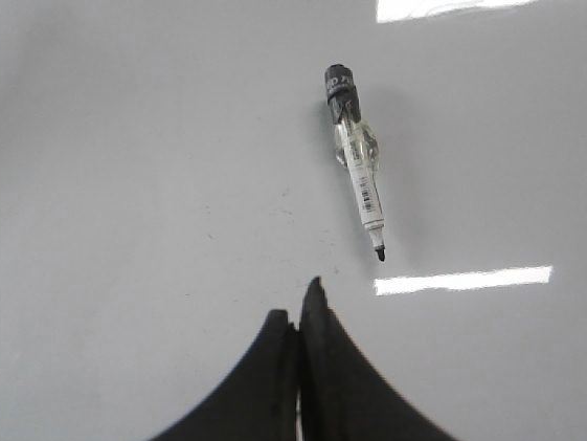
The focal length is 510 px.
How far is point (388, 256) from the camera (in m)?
0.352
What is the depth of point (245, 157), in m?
0.372
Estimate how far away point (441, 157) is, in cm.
36.2
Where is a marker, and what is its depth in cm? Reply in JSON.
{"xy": [357, 151], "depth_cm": 34.1}
